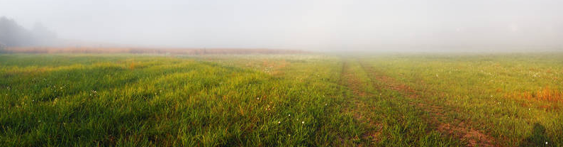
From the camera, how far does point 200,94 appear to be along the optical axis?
5500 millimetres

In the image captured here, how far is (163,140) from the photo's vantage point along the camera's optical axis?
3.01 metres

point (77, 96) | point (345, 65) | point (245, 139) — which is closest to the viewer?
point (245, 139)

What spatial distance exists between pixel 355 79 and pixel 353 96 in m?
5.11

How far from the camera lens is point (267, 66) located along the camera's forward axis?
21.4 meters

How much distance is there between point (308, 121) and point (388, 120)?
97.3 inches

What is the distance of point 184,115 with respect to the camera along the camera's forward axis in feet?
12.9

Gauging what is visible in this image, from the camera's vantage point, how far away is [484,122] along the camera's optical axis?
622 centimetres

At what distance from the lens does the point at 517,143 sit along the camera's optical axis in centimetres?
485

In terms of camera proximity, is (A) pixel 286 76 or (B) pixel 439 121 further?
(A) pixel 286 76

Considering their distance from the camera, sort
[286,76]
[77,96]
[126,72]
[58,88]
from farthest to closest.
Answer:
[286,76], [126,72], [58,88], [77,96]

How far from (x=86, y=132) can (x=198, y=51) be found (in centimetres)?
6887

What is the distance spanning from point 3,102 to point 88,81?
101 inches

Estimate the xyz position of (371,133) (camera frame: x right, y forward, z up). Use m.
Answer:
(1.86, 4.80, -1.28)

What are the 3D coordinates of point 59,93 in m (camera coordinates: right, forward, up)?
(-6.31, 4.68, -0.57)

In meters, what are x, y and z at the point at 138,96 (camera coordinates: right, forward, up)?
(-3.90, 4.82, -0.63)

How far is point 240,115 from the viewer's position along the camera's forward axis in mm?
4304

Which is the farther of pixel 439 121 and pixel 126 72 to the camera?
pixel 126 72

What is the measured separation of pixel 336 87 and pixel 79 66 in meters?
15.0

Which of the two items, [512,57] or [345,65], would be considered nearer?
[345,65]

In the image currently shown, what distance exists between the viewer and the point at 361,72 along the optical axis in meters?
17.2

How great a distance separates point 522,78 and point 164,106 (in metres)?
18.3

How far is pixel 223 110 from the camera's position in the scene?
4441 millimetres
